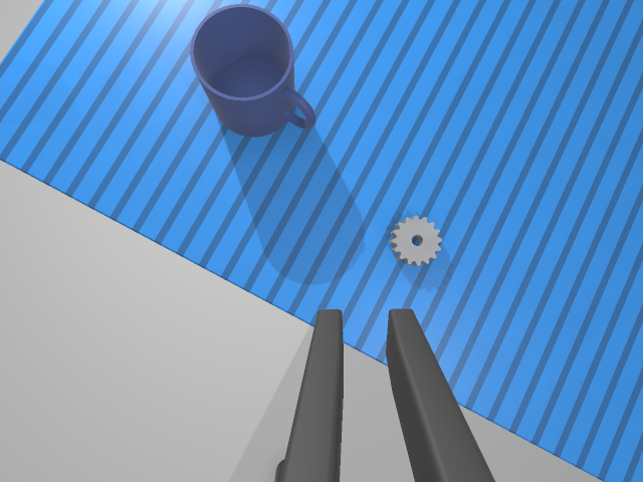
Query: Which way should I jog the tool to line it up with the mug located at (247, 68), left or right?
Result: left
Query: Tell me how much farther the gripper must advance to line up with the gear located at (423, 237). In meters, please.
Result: 0.261 meters
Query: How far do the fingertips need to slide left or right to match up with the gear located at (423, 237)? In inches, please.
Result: right: 3.5 inches
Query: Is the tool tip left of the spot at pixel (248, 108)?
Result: nope
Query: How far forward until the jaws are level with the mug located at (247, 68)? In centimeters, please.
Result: 36.6 centimeters
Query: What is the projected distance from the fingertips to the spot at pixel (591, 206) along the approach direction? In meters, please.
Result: 0.308 meters
